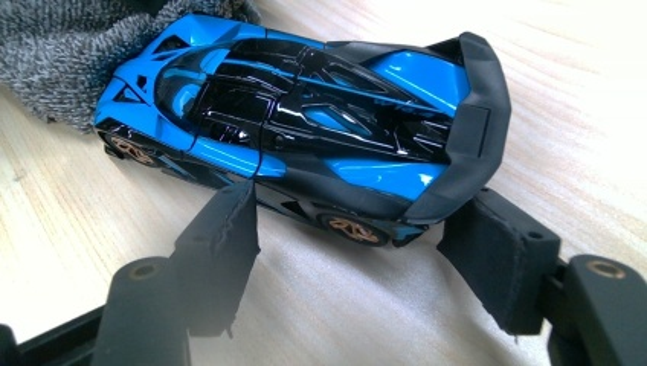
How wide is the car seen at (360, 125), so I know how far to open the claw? approximately 56 millimeters
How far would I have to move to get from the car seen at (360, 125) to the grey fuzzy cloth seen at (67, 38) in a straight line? approximately 134 millimeters
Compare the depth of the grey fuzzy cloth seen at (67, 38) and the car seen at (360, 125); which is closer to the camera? the car
